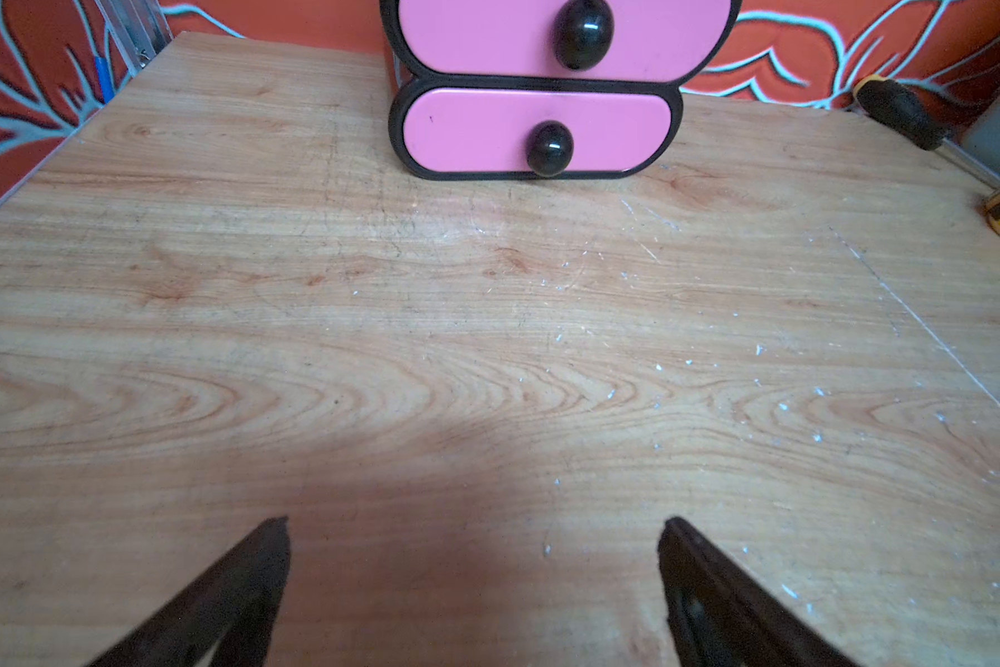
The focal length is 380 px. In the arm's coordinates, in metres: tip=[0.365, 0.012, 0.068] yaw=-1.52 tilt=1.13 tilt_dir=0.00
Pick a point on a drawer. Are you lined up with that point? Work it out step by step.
Drawer: pixel (537, 131)
Going straight down, the gripper lands at: (453, 565)
Gap right in the picture ~ 0.044 m
Gap up in the picture ~ 0.217 m
Picture right, in the arm's axes = (cos(yaw), sin(yaw)) = (cos(-1.52), sin(-1.52)) = (0.051, -0.999)
Picture up, in the arm's axes = (-sin(yaw), cos(yaw)) = (0.999, 0.051)
Move = gap right * picture right + gap up * picture up = 0.044 * (0.051, -0.999) + 0.217 * (0.999, 0.051) = (0.219, -0.033) m
Target = tip + move = (0.365, 0.012) + (0.219, -0.033) = (0.584, -0.021) m
Distance to move = sqrt(0.219**2 + (-0.033)**2) = 0.221 m
Lined up (within 0.02 m)? 0.221 >= 0.02, so no
